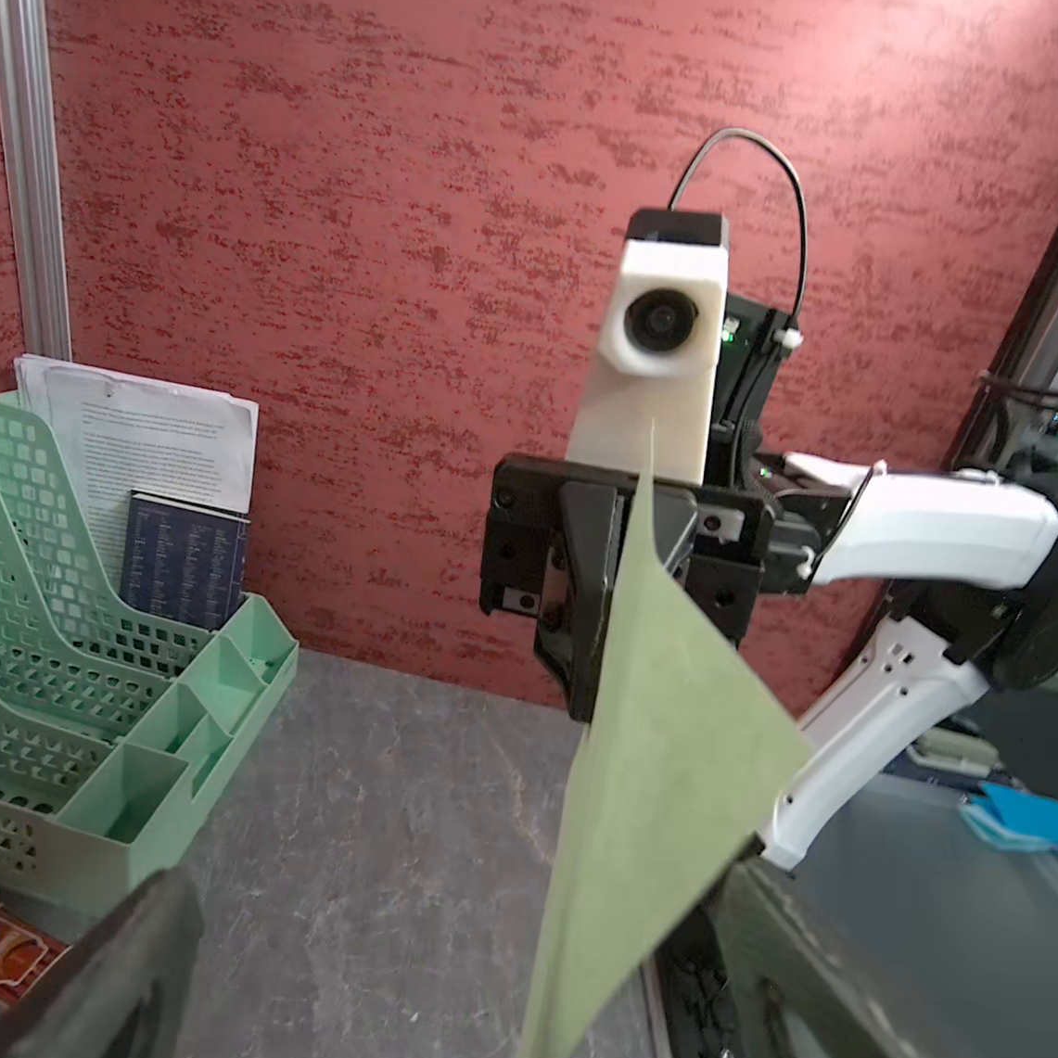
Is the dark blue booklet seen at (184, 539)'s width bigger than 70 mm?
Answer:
Yes
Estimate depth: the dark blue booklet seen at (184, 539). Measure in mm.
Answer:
The depth is 693 mm.
